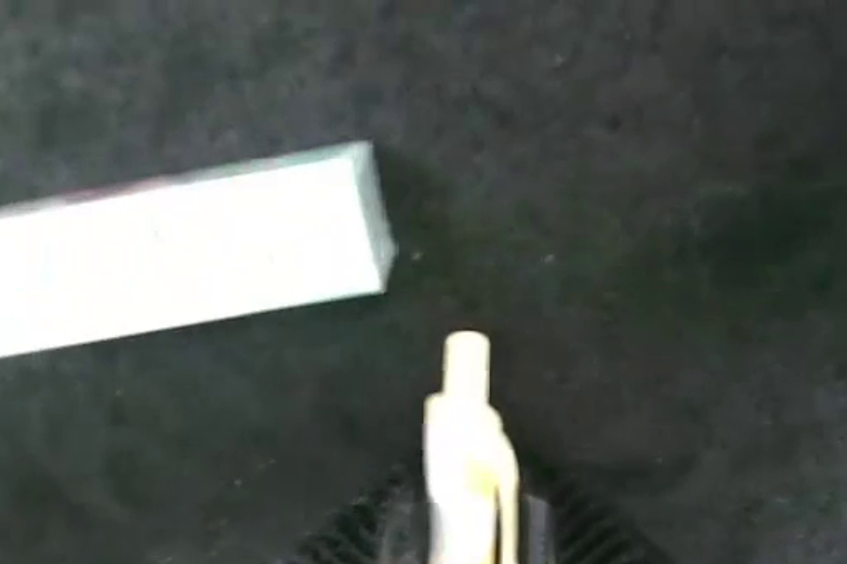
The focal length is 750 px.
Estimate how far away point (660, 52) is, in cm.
9.5
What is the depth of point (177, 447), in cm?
11.8
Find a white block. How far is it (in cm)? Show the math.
Location: (278, 232)
Edge pixels: (169, 177), (194, 324)
Apparent span = sqrt((194 - 169)^2 + (324 - 177)^2) = 149 px
Actual span ≈ 2.0 cm
Distance = focal length * actual span / apparent span = 750 * 2.0 / 149 = 10.1 cm
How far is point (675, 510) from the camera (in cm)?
12.3
